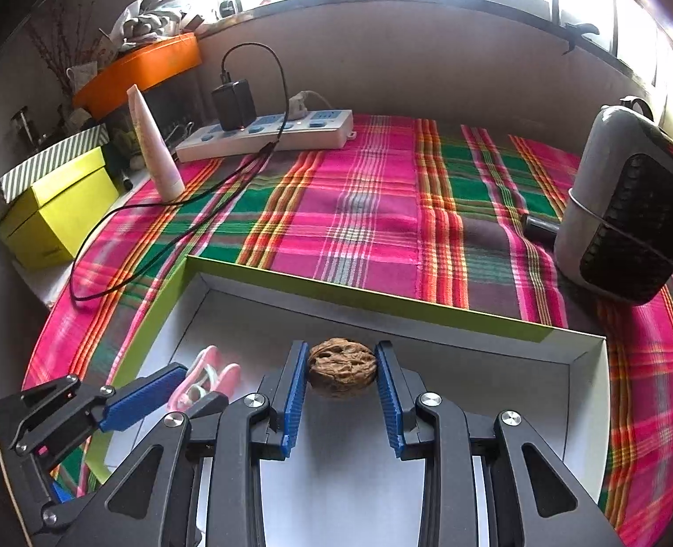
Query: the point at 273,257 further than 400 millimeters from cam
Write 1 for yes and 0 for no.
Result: 0
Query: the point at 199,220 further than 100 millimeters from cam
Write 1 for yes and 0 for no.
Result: 1
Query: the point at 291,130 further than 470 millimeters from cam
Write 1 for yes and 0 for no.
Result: 0
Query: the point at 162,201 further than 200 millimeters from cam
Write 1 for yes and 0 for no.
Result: 1
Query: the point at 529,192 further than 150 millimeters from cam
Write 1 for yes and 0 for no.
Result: 1
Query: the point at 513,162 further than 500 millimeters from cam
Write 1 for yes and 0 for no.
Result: 0
